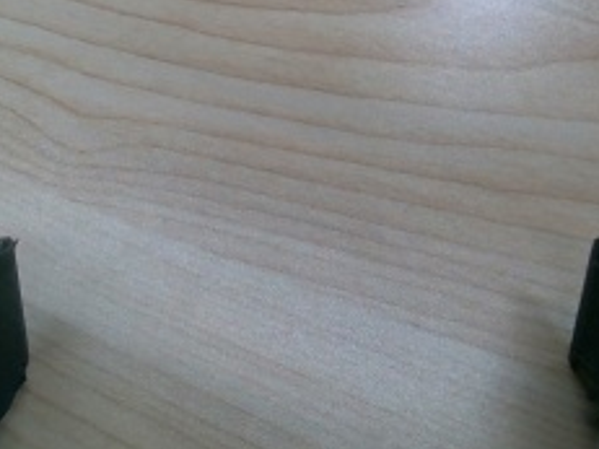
[request] Identify the one closer to the camera: the spot at pixel [359, 35] or the spot at pixel [574, 390].
[reply] The nearer to the camera, of the spot at pixel [359, 35] and the spot at pixel [574, 390], is the spot at pixel [574, 390].
[request] Quick one: depth of the spot at pixel [553, 24], in centimetres?
[reply] Looking through the camera, the spot at pixel [553, 24] is about 13.8 cm away.
[request] Is the spot at pixel [538, 24] or the spot at pixel [398, 328] the nearer one?
[reply] The spot at pixel [538, 24] and the spot at pixel [398, 328] differ in depth, and the closer of them is the spot at pixel [398, 328].
[request] Depth estimate for the spot at pixel [94, 338], please. Use centimetres.
[reply] The camera is separated from the spot at pixel [94, 338] by 9.5 cm.
[request] Estimate the real-world distance between the spot at pixel [359, 35] and the spot at pixel [538, 24]. Use centimetres.
[reply] The spot at pixel [538, 24] lies at a distance from the spot at pixel [359, 35] of about 4.3 cm.
[request] Depth to the spot at pixel [190, 421], please. Use centimetres.
[reply] Relative to the camera, the spot at pixel [190, 421] sits at a depth of 9.0 cm.
